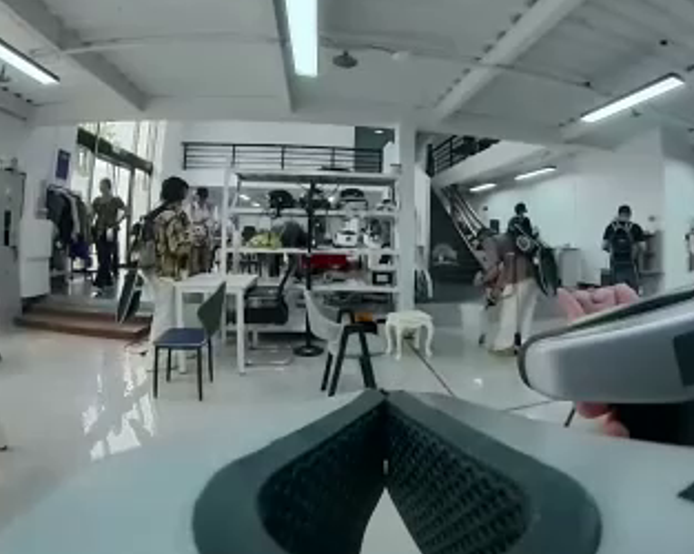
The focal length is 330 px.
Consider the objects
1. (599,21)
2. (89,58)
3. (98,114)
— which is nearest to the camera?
(599,21)

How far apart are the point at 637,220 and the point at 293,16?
5.298m

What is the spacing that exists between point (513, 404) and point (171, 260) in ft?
9.456

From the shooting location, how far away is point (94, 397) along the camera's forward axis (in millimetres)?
2116

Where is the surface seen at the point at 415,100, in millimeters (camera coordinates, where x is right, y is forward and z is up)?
(844, 3758, 2204)

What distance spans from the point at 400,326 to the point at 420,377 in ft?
1.886

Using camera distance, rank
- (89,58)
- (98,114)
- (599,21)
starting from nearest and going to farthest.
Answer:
1. (599,21)
2. (89,58)
3. (98,114)

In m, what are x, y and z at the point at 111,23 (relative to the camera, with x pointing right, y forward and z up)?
(-2.044, 2.030, 2.029)

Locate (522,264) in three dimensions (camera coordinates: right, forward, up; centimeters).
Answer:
(166.0, 293.8, 8.5)

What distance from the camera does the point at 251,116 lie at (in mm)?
3869

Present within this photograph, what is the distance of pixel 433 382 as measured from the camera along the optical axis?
2642mm

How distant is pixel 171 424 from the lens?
1.953 metres

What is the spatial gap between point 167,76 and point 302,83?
5.089 ft

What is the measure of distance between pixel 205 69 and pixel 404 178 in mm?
2580

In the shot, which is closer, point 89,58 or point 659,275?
point 89,58

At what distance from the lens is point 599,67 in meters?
2.359

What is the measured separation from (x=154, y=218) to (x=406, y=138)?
9.837ft

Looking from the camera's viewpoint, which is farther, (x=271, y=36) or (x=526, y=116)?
(x=526, y=116)

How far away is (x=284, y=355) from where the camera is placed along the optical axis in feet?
10.901

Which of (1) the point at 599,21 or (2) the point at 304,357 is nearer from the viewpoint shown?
(1) the point at 599,21

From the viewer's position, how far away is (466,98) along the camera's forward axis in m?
3.228

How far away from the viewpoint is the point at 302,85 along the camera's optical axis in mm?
3473

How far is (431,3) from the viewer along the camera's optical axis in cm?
190.9
